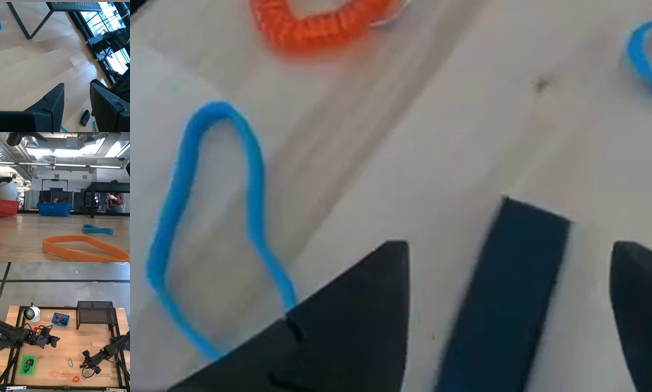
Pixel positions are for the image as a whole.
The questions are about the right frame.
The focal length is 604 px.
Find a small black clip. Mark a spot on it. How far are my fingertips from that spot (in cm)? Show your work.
Where the fingertips would meet: pixel (521, 267), depth ≈ 10.9 cm
Small black clip: pixel (502, 312), depth ≈ 14.2 cm
Forward = object depth − fingertip depth = 14.2 − 10.9 = 3.3 cm
Right of the fingertips ≈ -0.1 cm
Down from the fingertips ≈ 1.6 cm
Straight-line distance = √(forward² + right² + down²) = √(3.3² + (-0.1)² + 1.6²) = 3.7 cm
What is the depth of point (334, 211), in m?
0.167
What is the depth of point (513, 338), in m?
0.139
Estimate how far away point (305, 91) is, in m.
0.181
